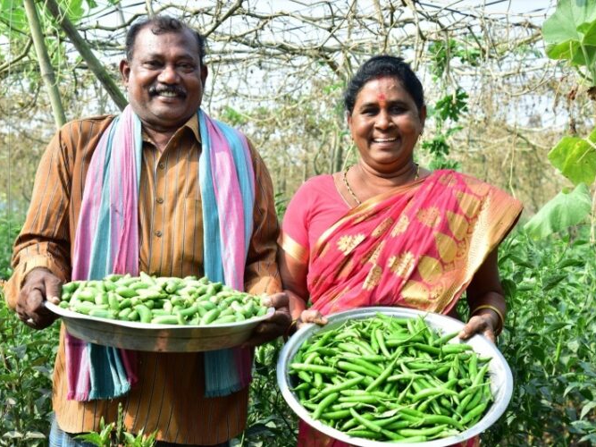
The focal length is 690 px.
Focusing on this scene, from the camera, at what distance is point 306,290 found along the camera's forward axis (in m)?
2.52

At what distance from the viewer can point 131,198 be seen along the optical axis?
2.16 meters

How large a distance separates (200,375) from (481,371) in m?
0.88

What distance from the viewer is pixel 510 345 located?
311cm

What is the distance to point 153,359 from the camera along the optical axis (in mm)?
2188

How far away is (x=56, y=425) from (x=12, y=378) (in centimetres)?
53

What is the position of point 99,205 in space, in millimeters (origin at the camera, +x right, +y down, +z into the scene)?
(-625, -58, 2154)

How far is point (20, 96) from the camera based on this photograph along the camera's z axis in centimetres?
728

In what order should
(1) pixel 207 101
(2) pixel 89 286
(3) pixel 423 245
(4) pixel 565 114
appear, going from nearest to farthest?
(2) pixel 89 286 < (3) pixel 423 245 < (1) pixel 207 101 < (4) pixel 565 114

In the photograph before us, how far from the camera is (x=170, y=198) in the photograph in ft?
7.31

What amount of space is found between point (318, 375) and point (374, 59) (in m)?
1.12

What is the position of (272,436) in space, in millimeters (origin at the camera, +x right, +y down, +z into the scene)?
(-106, 901, 2897)

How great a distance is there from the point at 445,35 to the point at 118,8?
7.11 feet

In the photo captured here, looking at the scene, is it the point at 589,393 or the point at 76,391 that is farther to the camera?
the point at 589,393

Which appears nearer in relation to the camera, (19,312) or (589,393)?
(19,312)

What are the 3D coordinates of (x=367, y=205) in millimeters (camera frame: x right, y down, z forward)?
(246, -65, 2423)

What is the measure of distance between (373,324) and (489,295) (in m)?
0.47

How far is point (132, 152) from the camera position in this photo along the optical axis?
221 centimetres

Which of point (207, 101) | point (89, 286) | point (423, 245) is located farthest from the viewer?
point (207, 101)

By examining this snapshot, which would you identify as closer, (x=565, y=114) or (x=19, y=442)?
(x=19, y=442)

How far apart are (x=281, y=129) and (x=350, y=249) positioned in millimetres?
6162

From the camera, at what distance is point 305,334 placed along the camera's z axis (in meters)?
2.21

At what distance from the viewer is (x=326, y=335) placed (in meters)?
2.18
